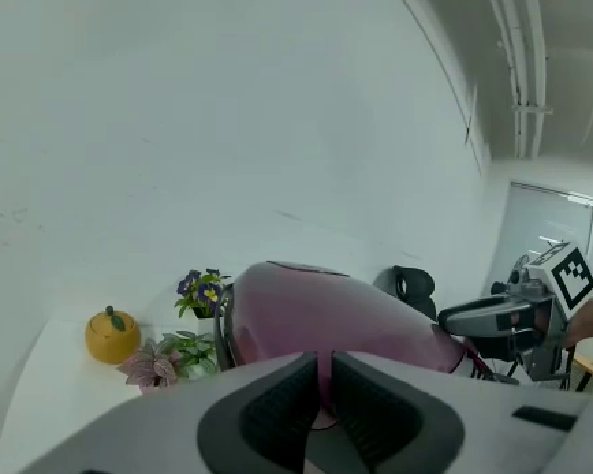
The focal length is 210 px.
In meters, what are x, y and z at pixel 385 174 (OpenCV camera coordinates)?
(0.339, -0.248, 0.735)

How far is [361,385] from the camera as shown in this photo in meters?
0.072

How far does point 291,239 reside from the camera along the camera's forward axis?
56.1cm

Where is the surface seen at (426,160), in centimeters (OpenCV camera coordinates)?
(65.5, -40.7, 90.4)

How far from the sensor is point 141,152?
331 mm

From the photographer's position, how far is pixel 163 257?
15.38 inches

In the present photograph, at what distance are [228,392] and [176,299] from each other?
428mm

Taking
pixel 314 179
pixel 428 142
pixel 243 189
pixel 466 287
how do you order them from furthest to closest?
pixel 466 287 > pixel 428 142 > pixel 314 179 > pixel 243 189

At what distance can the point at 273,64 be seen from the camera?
1.376 feet

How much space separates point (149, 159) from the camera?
34.2 centimetres

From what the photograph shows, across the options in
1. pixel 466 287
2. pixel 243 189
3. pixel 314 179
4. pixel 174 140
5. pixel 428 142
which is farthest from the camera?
pixel 466 287

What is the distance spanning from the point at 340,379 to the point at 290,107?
0.551 m

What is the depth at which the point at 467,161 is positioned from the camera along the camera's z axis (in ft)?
4.337

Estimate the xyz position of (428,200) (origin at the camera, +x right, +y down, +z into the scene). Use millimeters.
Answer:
(725, -217, 1002)

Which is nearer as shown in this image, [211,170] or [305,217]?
[211,170]

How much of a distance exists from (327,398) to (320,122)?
1.952ft

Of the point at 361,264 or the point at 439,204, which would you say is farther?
the point at 439,204

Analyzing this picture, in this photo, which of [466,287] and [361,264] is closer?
[361,264]

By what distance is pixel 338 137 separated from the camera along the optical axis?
0.571 meters

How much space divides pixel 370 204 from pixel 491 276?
2.384 metres

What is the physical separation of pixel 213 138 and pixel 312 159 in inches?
10.05

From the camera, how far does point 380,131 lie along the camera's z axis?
2.193ft

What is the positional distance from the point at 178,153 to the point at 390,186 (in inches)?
28.36
